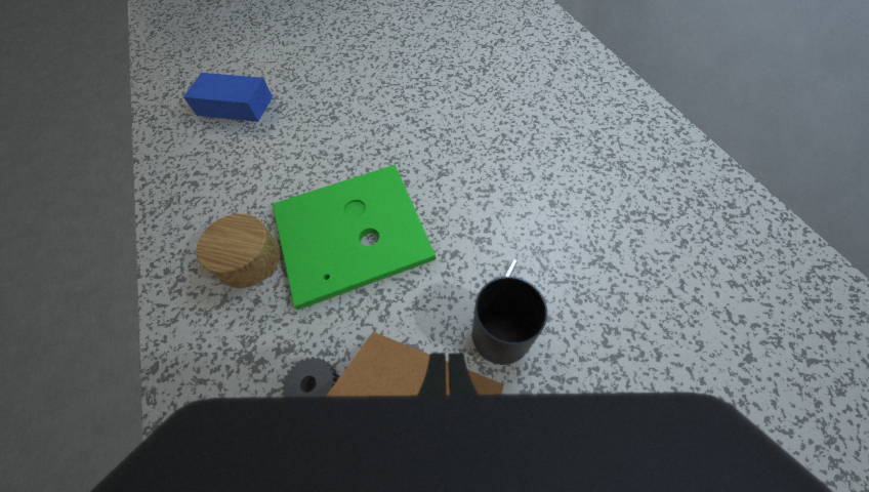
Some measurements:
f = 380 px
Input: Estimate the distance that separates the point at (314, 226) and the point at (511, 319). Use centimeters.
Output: 18.0 cm.
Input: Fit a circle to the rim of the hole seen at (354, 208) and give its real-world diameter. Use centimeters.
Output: 1.9 cm.
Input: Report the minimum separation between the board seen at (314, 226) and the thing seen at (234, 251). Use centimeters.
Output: 0.3 cm.
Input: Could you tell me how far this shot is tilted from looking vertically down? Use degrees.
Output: 30 deg.
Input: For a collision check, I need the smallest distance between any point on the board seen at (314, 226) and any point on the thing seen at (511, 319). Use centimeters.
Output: 5.8 cm.
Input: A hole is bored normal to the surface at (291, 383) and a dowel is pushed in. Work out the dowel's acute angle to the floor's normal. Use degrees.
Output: 0 deg.
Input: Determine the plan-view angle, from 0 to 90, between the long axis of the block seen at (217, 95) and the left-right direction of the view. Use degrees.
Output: 10 deg.
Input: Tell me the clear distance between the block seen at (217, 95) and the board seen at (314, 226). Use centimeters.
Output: 12.1 cm.
